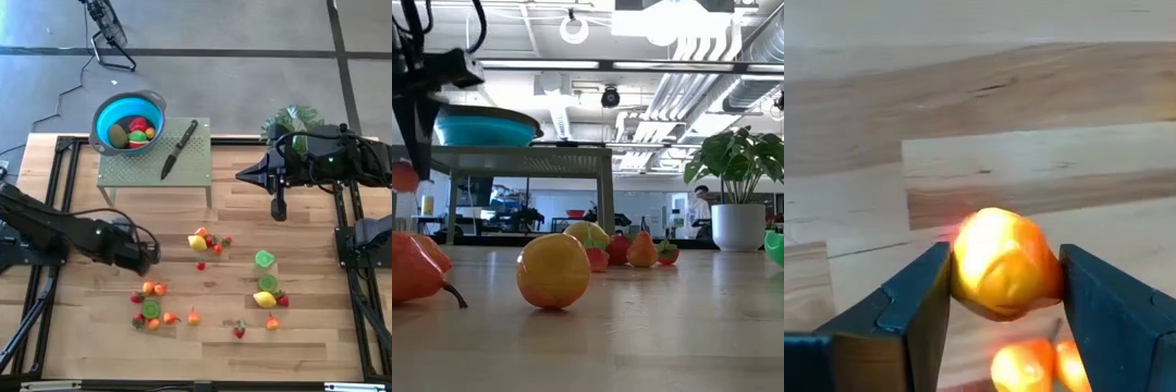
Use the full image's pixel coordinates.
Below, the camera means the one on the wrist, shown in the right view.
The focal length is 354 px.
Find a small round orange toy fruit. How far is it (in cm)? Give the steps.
Pixel: (1003, 265)
Opposite edges: (1006, 210), (1006, 320)
Size in pixels = 320 − 210 = 110 px
Physical size ≈ 2.8 cm
Depth = focal length × physical size / size in pixels = 354 × 2.8 / 110 = 9.0 cm
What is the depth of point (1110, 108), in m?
0.190
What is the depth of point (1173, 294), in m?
0.213
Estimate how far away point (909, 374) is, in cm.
6.0
